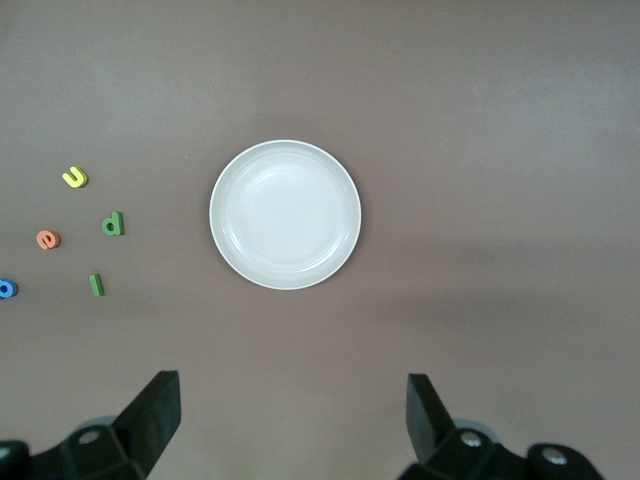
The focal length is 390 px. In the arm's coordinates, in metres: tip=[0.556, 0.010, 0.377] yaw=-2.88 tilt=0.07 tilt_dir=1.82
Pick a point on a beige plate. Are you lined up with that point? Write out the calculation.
Beige plate: at (285, 214)
Spot straight below the gripper: (312, 234)
Gap right in the image ≈ -0.036 m
Gap up in the image ≈ 0.028 m
Image right, in the arm's axes = (cos(yaw), sin(yaw)) = (cos(-2.88), sin(-2.88)) = (-0.966, -0.259)
Image up, in the arm's axes = (-sin(yaw), cos(yaw)) = (0.259, -0.966)
Move = gap right × image right + gap up × image up = -0.036 × (-0.966, -0.259) + 0.028 × (0.259, -0.966) = (0.042, -0.018) m
Goal = tip + move = (0.556, 0.010) + (0.042, -0.018) = (0.598, -0.008) m
Distance to move = √(0.042² + (-0.018)²) = 0.046 m
Lined up (within 0.02 m)? 0.046 ≥ 0.02, so no
